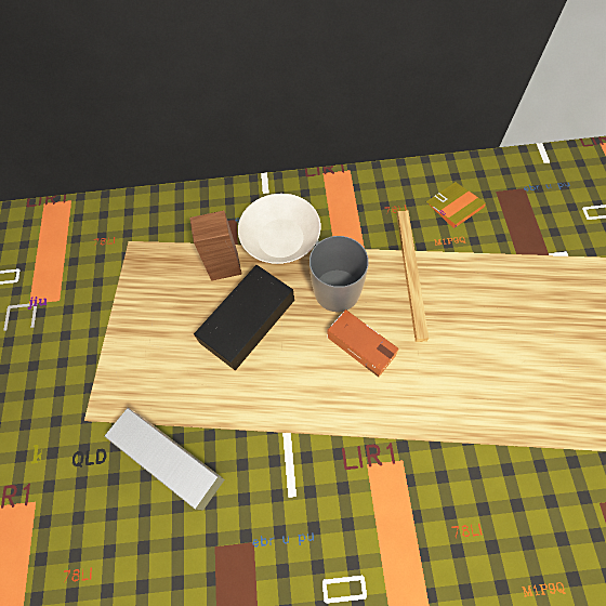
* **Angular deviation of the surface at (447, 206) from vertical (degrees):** 80 deg
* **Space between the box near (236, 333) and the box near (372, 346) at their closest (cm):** 5.8 centimetres
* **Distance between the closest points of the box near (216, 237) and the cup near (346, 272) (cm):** 8.5 centimetres
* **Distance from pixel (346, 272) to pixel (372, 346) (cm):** 10.8 centimetres
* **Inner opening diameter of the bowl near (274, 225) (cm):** 9.6 centimetres
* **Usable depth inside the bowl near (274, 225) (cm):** 2.4 centimetres
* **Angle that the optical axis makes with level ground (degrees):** 65 deg
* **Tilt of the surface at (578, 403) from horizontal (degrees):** 0 deg
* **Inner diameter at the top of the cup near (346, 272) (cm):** 6.0 centimetres
